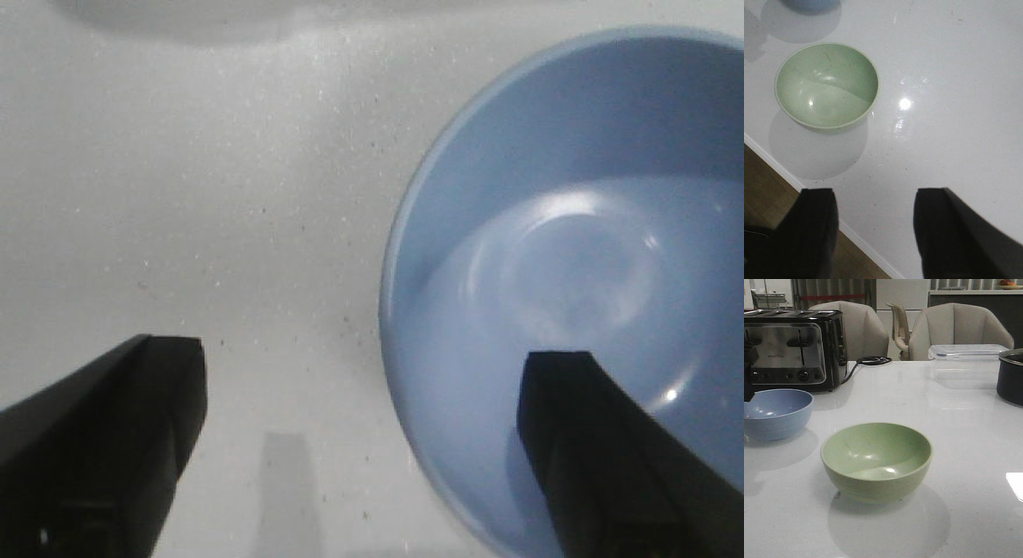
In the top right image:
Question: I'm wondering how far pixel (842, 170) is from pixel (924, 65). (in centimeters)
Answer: 21.9 centimetres

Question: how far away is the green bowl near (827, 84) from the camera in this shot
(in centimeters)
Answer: 43.3 centimetres

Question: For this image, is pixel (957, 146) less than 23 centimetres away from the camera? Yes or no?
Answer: No

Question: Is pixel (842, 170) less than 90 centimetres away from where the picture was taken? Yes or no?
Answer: Yes

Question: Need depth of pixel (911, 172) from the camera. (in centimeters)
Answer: 38.9 centimetres

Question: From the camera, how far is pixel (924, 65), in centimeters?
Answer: 46.8 centimetres

